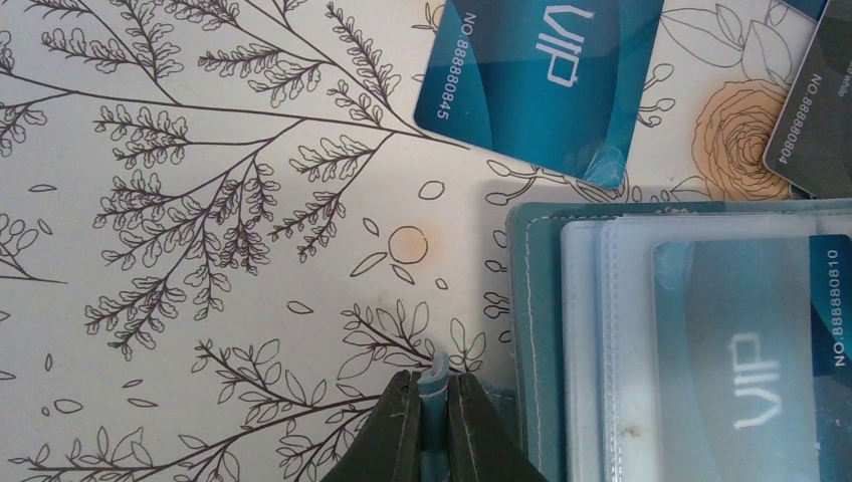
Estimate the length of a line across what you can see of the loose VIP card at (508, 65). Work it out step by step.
Real span ≈ 5.4 cm
Edges: (432, 48), (640, 95)
Span in the image = √((640 − 432)² + (95 − 48)²) = 213 px
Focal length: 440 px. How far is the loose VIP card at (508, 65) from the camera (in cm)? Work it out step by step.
Depth = focal length × real span / span in the image = 440 × 5.4 / 213 = 11.2 cm
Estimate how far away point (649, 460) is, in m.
0.092
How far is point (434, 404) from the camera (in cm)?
8.8
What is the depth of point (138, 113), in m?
0.093
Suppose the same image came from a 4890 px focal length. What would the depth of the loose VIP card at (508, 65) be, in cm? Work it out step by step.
Depth = focal length × real span / span in the image = 4890 × 5.4 / 213 = 124.0 cm
